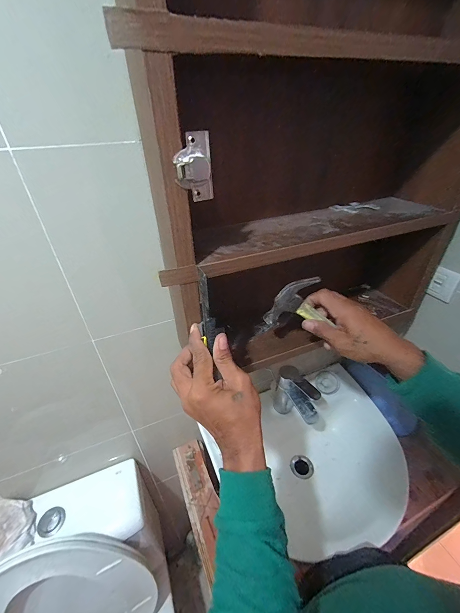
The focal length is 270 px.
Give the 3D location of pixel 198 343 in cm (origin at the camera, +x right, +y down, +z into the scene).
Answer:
(-4.0, 4.8, 34.6)

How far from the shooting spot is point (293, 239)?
0.38 m

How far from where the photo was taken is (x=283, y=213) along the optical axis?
1.766ft

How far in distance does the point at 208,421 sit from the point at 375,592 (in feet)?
1.04

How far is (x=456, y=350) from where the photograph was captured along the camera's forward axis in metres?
0.58

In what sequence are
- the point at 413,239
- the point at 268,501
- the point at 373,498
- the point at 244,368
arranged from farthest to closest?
the point at 373,498 → the point at 413,239 → the point at 244,368 → the point at 268,501

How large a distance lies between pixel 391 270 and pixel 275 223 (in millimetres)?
318

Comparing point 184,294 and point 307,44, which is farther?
point 184,294

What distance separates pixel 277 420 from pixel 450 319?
1.666ft

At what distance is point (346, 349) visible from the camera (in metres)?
0.39

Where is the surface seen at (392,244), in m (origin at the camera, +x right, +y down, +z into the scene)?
(0.334, -0.128, 0.553)

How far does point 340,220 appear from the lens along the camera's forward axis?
1.457 feet

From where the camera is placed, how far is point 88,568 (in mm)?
525

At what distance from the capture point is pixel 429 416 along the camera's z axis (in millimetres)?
368

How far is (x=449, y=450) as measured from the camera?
1.167 ft

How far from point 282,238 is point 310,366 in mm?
542

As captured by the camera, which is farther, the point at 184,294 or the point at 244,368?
the point at 244,368

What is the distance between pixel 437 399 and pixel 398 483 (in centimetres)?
40.1

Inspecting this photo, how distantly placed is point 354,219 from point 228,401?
1.160 ft

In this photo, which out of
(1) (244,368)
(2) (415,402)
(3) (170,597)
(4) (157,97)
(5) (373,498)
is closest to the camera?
(4) (157,97)

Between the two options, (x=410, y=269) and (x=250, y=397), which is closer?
(x=250, y=397)

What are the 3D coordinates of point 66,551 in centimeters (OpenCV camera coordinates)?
(-30.6, 45.9, 50.2)

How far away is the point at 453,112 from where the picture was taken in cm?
39.5
